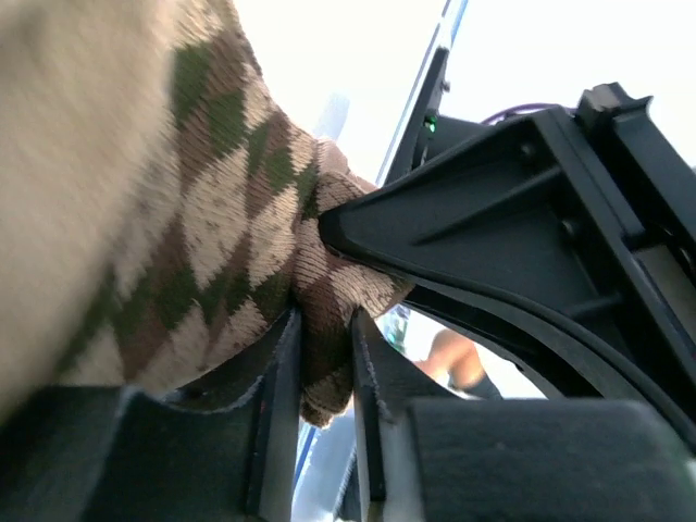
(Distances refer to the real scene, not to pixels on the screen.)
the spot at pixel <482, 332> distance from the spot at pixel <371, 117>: 14 centimeters
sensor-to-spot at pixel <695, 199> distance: 11 centimeters
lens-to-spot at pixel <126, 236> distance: 7 centimeters
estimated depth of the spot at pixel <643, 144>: 11 centimeters
